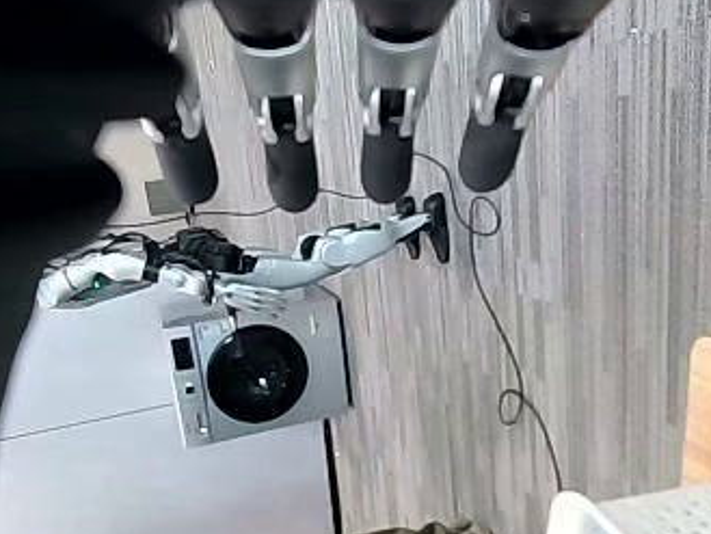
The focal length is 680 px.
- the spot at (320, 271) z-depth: 4 feet.
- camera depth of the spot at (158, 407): 8 feet.
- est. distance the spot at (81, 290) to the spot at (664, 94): 3 feet.
